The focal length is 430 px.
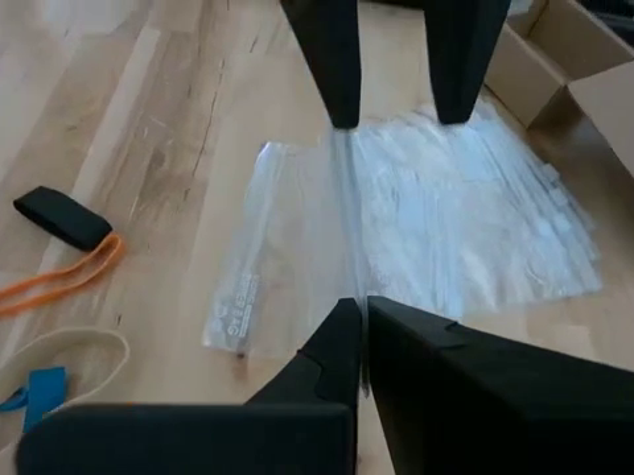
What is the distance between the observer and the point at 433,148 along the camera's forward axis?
34.4 cm

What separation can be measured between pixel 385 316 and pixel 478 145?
11.97 inches

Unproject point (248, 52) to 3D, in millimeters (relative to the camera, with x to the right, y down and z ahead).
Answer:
(-61, -166, 383)

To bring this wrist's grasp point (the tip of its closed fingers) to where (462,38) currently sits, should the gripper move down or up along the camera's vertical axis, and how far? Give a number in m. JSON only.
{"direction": "up", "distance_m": 0.079}

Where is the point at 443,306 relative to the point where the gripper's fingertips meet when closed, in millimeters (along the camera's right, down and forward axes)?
(70, 26, 166)

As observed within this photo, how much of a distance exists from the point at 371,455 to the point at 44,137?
0.997 ft

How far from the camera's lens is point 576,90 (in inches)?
13.13

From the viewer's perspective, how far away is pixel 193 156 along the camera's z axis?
0.315 meters

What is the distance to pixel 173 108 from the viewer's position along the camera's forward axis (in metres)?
0.336

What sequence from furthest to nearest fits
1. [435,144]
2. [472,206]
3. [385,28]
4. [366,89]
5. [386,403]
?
[385,28], [366,89], [435,144], [472,206], [386,403]

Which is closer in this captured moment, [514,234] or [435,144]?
[514,234]

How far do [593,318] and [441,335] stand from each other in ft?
0.901

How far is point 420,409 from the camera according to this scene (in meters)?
0.064

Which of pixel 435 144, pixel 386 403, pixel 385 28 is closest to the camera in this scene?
pixel 386 403

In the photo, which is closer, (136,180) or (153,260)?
(153,260)

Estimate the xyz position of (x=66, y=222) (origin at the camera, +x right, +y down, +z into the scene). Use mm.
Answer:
(-152, -9, 258)

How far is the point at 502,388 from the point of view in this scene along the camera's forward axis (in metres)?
0.048

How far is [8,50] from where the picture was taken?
345mm

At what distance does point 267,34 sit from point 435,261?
0.265m

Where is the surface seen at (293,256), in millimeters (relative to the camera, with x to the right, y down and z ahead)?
(-15, 13, 282)

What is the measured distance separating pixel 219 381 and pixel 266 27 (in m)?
0.328

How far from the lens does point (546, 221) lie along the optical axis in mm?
321

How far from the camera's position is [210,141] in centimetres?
32.4

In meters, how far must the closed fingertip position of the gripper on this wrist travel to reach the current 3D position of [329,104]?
0.061

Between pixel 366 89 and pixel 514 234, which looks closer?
pixel 514 234

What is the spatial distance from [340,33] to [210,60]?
0.959 ft

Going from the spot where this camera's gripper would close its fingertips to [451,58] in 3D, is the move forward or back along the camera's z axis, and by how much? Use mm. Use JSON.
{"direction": "forward", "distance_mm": 25}
